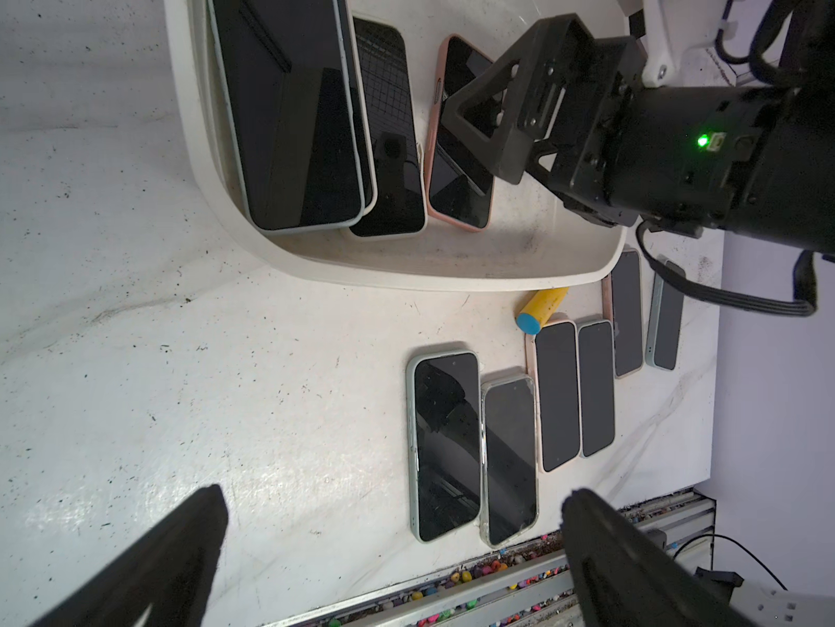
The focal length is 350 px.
Need to align with the pink-cased phone at (459, 184): what's my horizontal and vertical correction in m? Use signs: + is right and up.
=> 0.054, 0.039
Tool tip moves 0.13 m along its heading. Still short of the pink-cased phone at (459, 184) afterwards? Reply YES or NO.
=> YES
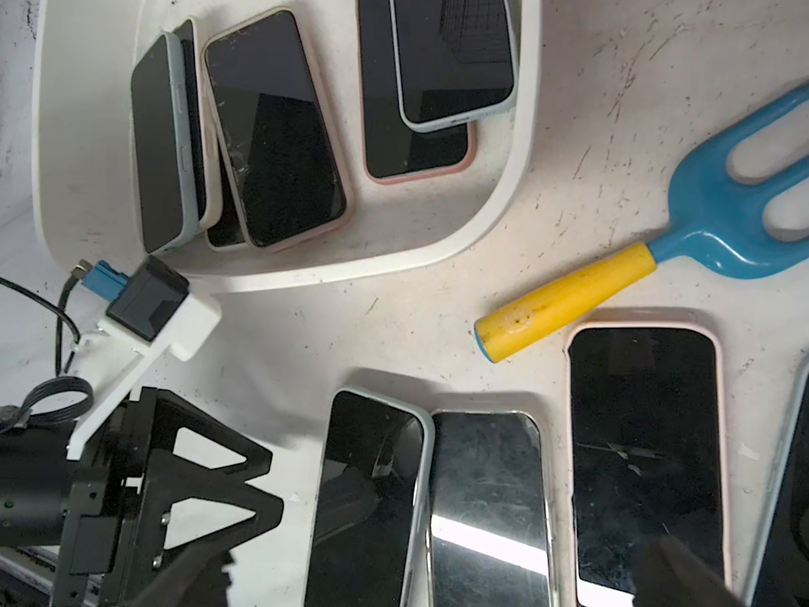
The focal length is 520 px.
Need to align with the storage box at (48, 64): what's my horizontal and vertical correction in m? Positive means right and up.
=> -0.274, 0.051
Tool tip moves 0.18 m along its heading. Still short of the pink-cased phone afterwards? Reply YES or NO.
=> YES
